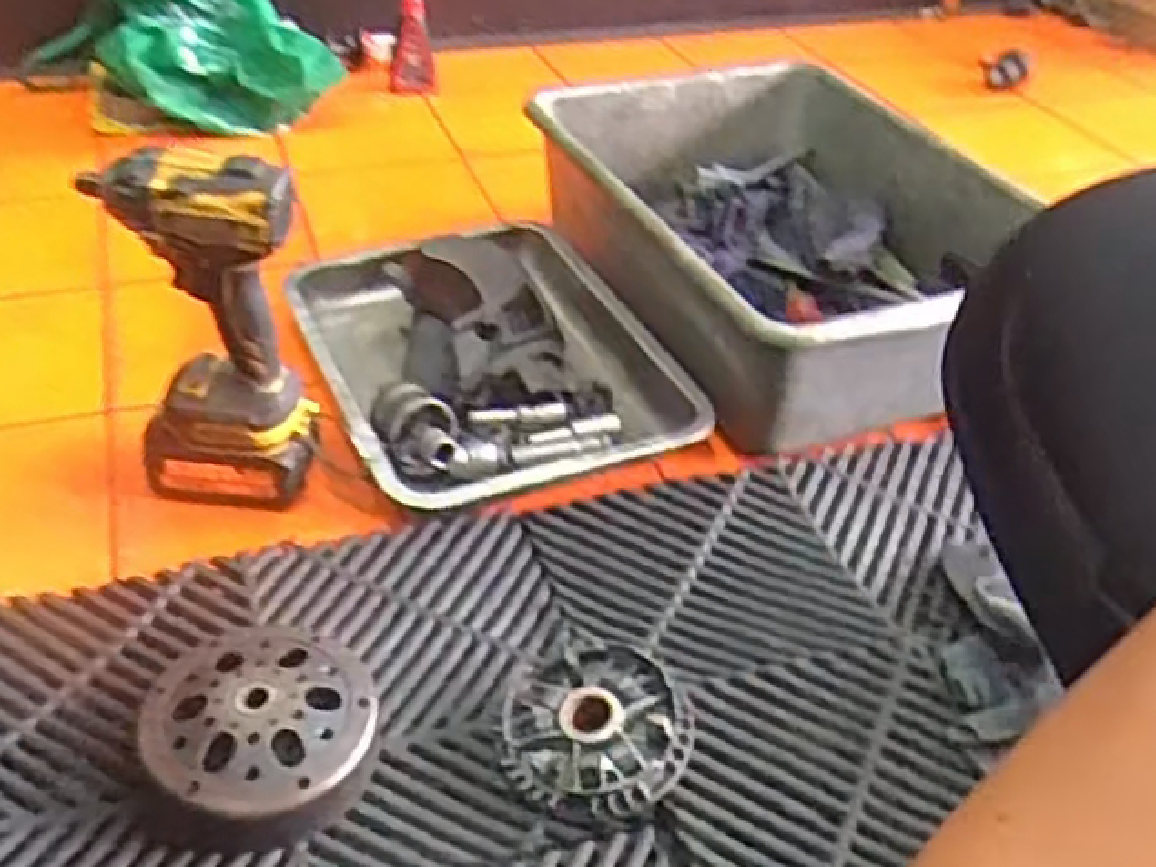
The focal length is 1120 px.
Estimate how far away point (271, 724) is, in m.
0.621
